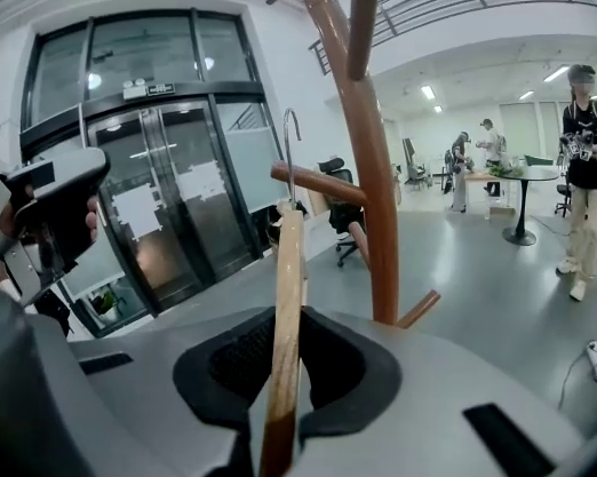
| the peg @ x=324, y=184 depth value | 0.15 metres |
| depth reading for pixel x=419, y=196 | 4.45 metres |
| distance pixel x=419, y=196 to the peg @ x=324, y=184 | 5.70 metres |
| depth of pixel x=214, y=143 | 2.02 metres |
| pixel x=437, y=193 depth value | 4.18 metres |
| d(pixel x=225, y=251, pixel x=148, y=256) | 1.04 metres |
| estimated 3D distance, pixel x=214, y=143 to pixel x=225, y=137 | 0.22 metres |
